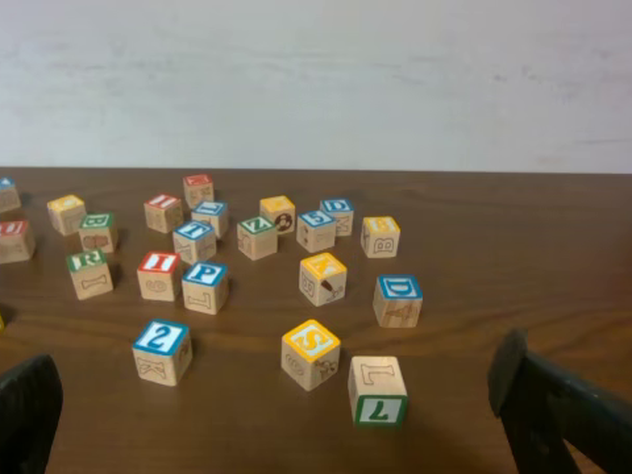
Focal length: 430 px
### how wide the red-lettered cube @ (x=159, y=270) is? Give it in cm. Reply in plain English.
The real width of the red-lettered cube @ (x=159, y=270) is roughly 3.5 cm.

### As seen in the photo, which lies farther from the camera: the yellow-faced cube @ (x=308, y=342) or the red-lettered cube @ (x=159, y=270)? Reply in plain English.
Comparing how far the yellow-faced cube @ (x=308, y=342) and the red-lettered cube @ (x=159, y=270) are from the camera, the farther is the red-lettered cube.

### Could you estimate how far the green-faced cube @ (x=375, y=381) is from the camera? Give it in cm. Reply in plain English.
The z-distance from the camera to the green-faced cube @ (x=375, y=381) is 25.9 cm.

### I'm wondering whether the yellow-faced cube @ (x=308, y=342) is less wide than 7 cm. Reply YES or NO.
YES

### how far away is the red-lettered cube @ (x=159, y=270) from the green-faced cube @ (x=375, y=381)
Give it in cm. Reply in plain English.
Measured in 3D, the distance from the green-faced cube @ (x=375, y=381) to the red-lettered cube @ (x=159, y=270) is 19.1 cm.

